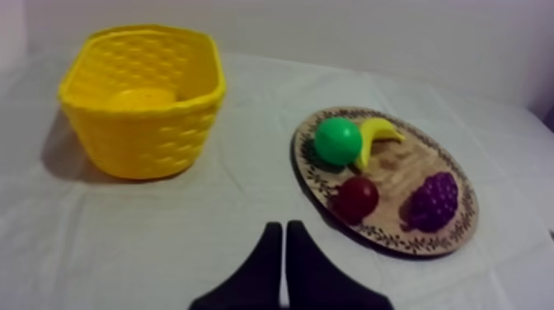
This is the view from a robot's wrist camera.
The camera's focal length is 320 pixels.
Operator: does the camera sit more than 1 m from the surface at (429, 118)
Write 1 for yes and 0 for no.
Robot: 0
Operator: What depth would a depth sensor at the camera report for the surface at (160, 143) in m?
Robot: 0.312 m
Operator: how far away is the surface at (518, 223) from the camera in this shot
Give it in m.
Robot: 0.419 m
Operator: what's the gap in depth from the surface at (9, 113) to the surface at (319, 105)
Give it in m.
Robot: 0.197 m
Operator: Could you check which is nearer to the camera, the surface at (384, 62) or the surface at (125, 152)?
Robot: the surface at (125, 152)
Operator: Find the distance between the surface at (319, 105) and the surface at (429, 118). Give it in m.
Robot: 0.260 m
